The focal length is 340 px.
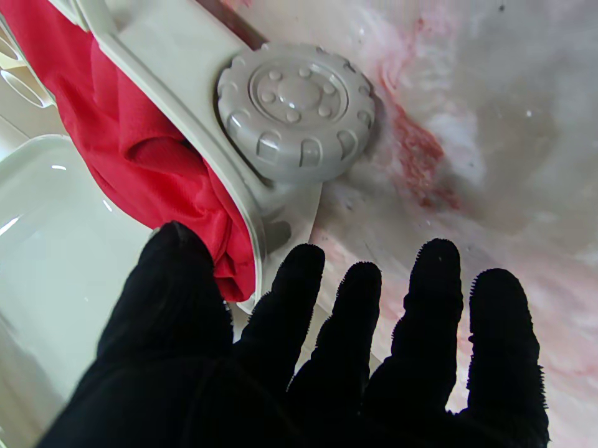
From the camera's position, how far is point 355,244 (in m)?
0.209

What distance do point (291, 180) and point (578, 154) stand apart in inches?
3.36

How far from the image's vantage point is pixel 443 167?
0.436 ft

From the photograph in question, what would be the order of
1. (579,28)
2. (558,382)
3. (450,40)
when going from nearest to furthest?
(579,28)
(450,40)
(558,382)

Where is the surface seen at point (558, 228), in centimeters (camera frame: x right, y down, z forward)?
(8.7, 0.2, 11.6)

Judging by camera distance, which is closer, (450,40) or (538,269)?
(450,40)

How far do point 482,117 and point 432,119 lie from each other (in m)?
0.017

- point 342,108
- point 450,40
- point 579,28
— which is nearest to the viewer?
point 579,28

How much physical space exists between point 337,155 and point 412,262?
89 mm

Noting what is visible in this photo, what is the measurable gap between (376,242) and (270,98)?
107 mm

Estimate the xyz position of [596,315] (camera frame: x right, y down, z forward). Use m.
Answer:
(0.108, 0.033, 0.125)

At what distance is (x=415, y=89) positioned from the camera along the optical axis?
12.2cm

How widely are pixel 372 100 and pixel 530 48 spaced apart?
2.15 inches

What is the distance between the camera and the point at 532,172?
0.111m

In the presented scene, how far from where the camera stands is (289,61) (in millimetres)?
128

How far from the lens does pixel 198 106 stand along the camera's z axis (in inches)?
4.53

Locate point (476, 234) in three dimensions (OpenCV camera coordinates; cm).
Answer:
(7.3, 0.4, 14.1)

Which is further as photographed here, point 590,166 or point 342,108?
point 342,108

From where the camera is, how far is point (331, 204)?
0.657 feet

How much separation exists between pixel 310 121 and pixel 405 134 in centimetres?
4.1

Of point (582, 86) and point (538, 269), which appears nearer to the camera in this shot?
point (582, 86)

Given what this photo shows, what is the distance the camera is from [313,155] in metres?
0.116

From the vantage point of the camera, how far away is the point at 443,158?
0.429ft
